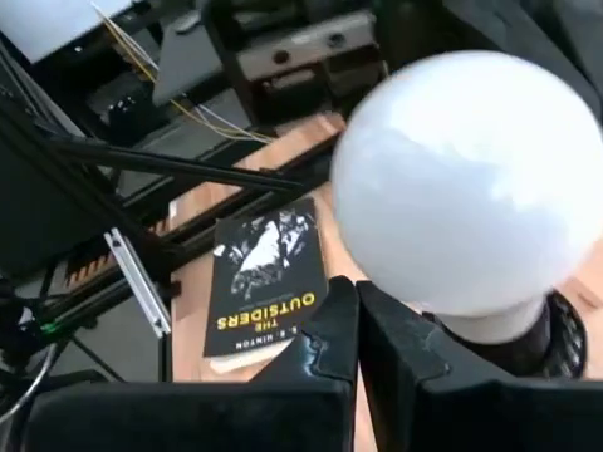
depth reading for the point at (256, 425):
3.6 centimeters
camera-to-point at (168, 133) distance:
327.7 centimeters
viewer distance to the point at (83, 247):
259.3 centimeters
